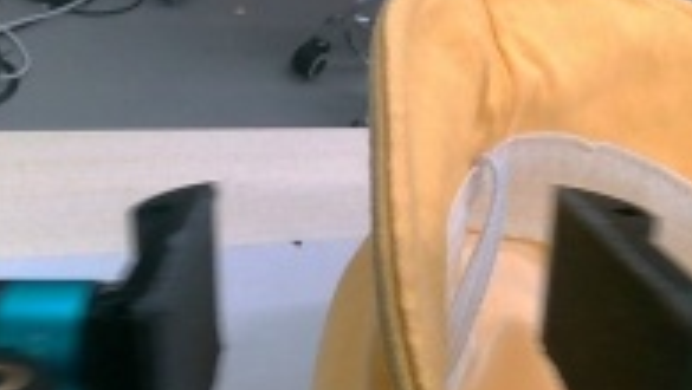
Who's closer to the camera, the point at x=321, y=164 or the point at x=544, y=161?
The point at x=544, y=161.
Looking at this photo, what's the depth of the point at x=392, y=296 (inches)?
3.5 in.
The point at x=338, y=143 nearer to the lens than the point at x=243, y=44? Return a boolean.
True
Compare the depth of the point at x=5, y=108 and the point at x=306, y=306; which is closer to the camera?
The point at x=306, y=306.
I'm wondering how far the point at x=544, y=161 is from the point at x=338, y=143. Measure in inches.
6.0 in.
